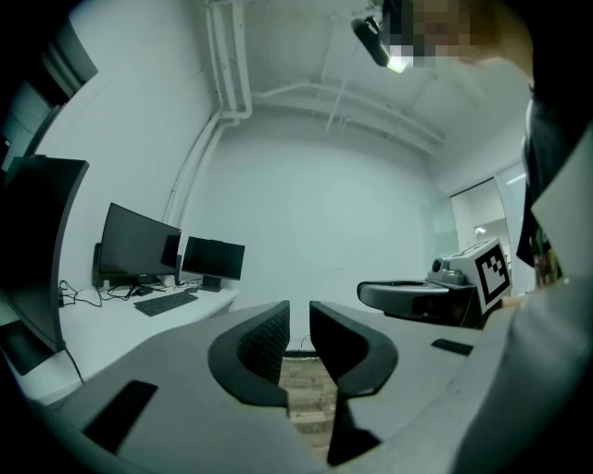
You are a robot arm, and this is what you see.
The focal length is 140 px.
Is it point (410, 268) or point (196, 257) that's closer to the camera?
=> Point (196, 257).
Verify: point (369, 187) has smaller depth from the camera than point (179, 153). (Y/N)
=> N.
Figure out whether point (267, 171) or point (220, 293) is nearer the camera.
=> Point (220, 293).
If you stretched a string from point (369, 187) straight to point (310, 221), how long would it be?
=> Approximately 106 cm.
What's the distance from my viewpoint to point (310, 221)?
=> Approximately 162 cm.
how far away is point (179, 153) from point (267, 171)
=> Approximately 100 cm.
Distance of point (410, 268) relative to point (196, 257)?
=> Approximately 266 cm.
